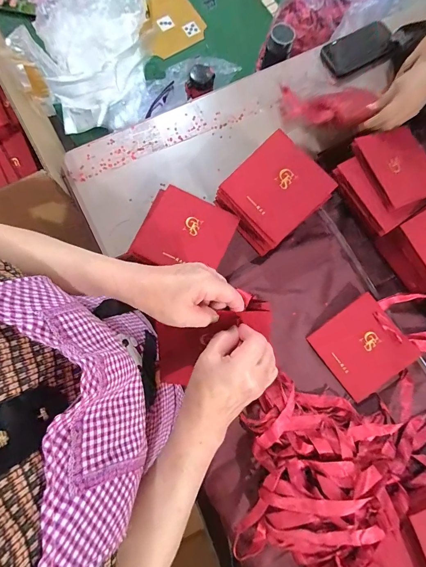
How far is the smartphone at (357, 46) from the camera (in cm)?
65.7
